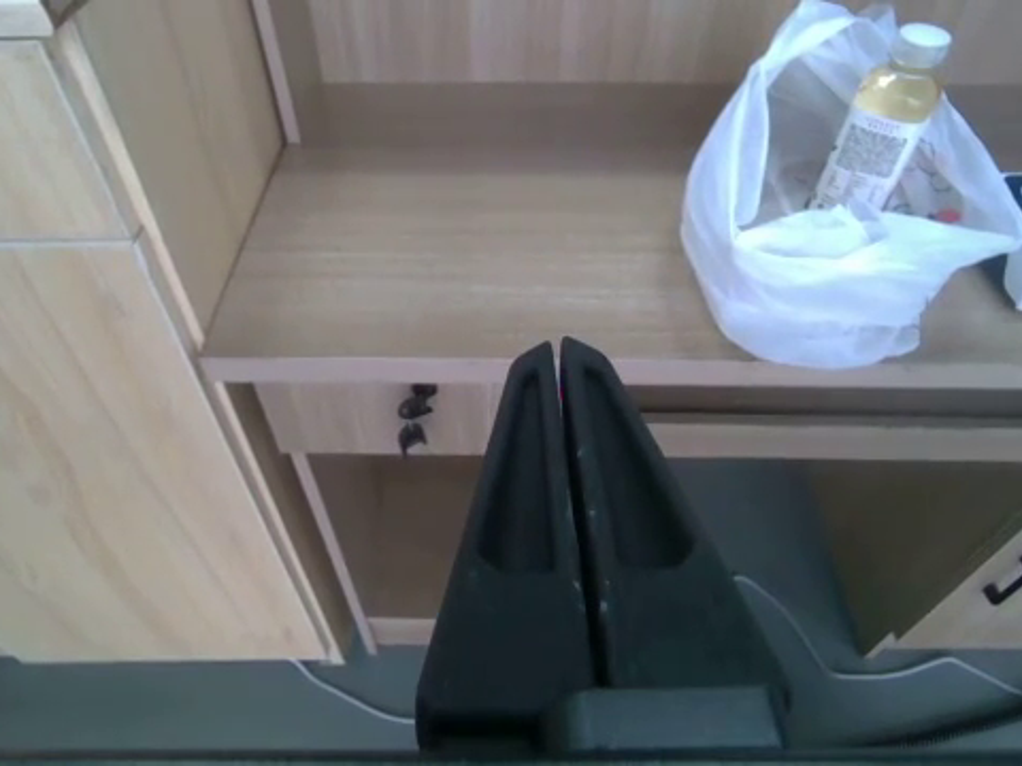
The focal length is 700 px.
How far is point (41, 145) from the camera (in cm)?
37.4
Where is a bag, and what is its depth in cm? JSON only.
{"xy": [820, 277], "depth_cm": 44.4}
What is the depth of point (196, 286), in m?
0.490
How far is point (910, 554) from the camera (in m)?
0.852
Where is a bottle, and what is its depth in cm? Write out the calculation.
Pixel: (897, 98)
Endpoints: (852, 106), (919, 139)
Apparent size = sqrt((919 - 852)^2 + (139 - 106)^2) = 75 px
Real size ≈ 5.4 cm
Distance from the camera = focal length * real size / apparent size = 700 * 5.4 / 75 = 50.4 cm
